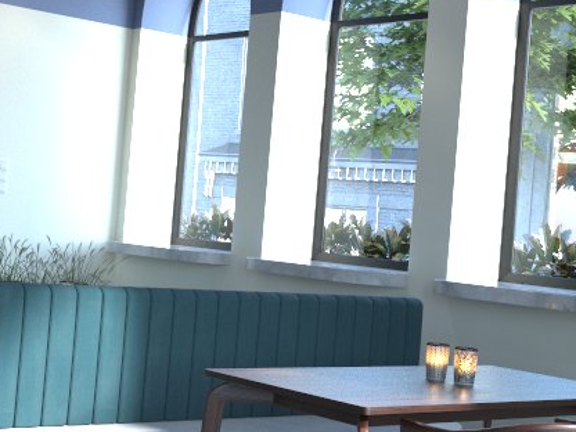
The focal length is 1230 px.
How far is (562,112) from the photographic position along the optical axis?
24.0ft

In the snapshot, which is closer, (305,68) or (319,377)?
(319,377)

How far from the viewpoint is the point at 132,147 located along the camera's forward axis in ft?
31.3

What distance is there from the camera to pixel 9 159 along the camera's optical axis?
8920 mm

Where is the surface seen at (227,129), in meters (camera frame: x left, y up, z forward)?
(0.47, 0.67, 9.47)

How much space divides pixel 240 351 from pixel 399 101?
146 inches

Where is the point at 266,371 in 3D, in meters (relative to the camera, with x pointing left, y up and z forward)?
(0.07, -0.50, 3.97)

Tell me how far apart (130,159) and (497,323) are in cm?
368

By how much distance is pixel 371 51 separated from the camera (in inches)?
332

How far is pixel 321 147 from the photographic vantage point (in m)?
8.69

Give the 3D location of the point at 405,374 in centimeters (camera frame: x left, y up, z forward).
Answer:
(-39, -54, 428)

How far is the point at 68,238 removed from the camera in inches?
367

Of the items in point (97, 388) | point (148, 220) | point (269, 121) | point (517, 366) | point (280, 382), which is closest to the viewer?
point (280, 382)

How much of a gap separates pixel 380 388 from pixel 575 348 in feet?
9.84

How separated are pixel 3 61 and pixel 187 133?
169cm

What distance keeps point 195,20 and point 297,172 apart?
1.97 metres

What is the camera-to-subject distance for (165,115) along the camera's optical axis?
9762 millimetres

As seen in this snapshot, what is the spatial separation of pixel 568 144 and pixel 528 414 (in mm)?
3407

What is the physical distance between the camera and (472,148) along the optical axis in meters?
7.31

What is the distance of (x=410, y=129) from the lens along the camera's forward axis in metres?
8.14

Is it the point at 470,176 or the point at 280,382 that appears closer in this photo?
the point at 280,382

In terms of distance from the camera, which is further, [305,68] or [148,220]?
[148,220]

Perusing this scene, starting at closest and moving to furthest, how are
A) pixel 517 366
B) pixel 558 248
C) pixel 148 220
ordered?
pixel 517 366 < pixel 558 248 < pixel 148 220
